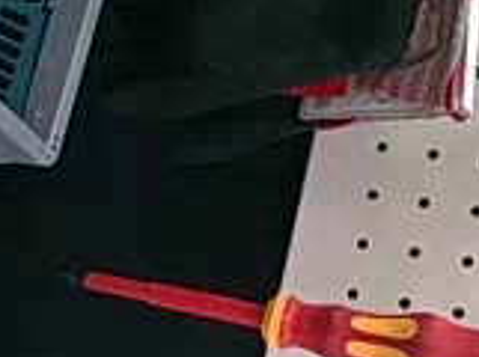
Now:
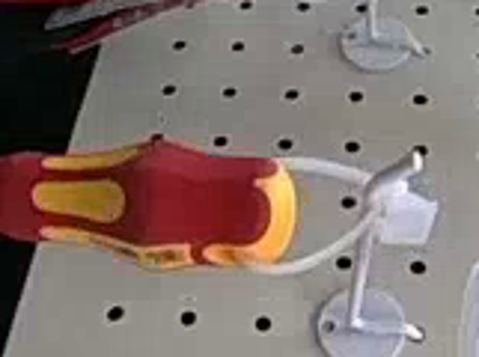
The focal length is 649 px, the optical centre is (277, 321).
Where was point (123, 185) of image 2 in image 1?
[408, 354]
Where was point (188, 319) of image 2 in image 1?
hidden
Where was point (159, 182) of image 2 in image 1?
[432, 354]
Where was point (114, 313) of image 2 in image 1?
hidden
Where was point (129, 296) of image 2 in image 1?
hidden
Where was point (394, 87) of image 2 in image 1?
out of view
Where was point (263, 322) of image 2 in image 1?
out of view
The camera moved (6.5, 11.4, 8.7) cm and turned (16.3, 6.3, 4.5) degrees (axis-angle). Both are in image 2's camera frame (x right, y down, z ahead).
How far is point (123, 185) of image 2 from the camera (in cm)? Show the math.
Same point in image 1: (408, 354)
Lens distortion: small
Corrected for the turn = (408, 354) rotated by (-16.3, -6.3, -4.5) degrees = (349, 537)
Parallax in y = 537 - 185 = 352 px
Pixels from centre = 537 - 321 = 216 px
Depth = (focal length * move down - pixels from centre * move ahead) / parallax = (649 * 11.4 - 216 * 8.7) / 352 = (7398.6 - 1879.2) / 352 = 5519.4 / 352 = 15.7 cm
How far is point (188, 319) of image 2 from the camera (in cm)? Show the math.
Same point in image 1: hidden, so can't triangulate
Depth ≈ 25.6 cm
